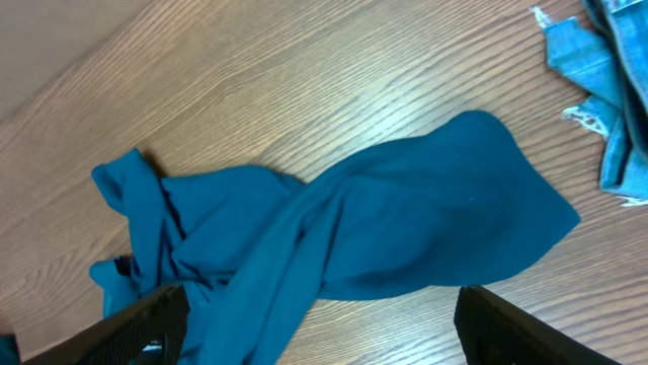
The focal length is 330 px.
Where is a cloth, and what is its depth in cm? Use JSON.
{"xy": [435, 211], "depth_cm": 33.8}
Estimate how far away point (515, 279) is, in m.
0.342
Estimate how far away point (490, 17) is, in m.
0.334
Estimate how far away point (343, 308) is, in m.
0.398
